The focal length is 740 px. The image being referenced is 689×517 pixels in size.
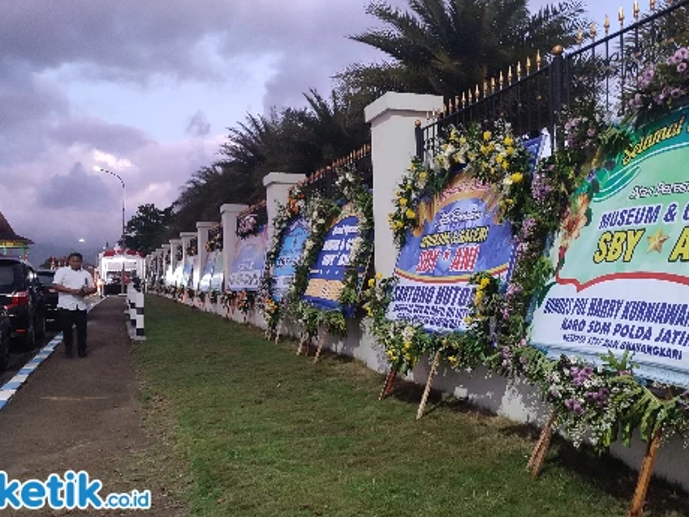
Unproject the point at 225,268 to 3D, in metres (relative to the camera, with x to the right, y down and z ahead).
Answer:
(-3.29, 0.29, 20.28)

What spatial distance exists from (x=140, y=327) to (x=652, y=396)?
13239 mm

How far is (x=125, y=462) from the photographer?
5890 mm

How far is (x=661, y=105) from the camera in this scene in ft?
14.4

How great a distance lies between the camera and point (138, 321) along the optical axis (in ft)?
51.1

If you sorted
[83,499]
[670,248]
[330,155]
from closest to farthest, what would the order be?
[670,248]
[83,499]
[330,155]

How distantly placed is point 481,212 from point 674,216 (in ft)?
8.21

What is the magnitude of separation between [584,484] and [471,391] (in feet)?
8.03

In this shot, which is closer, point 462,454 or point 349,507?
point 349,507

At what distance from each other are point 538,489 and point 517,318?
134 cm

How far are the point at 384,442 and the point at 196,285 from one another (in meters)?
21.5

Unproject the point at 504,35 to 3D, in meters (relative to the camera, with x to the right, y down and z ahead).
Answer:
(3.55, -4.96, 16.43)

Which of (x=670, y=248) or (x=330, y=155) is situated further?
(x=330, y=155)

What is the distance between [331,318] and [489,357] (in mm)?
4097

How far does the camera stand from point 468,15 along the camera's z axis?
635 inches

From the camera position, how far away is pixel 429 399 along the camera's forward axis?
297 inches

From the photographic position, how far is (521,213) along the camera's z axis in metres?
5.92

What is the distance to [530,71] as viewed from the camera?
6.56m

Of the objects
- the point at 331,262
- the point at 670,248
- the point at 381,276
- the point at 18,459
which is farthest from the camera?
the point at 331,262

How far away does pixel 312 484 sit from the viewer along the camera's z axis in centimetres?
500

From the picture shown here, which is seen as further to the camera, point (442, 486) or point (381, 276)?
point (381, 276)

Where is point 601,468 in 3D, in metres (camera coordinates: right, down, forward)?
(1.72, 1.41, 4.92)

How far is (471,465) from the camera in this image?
5239mm
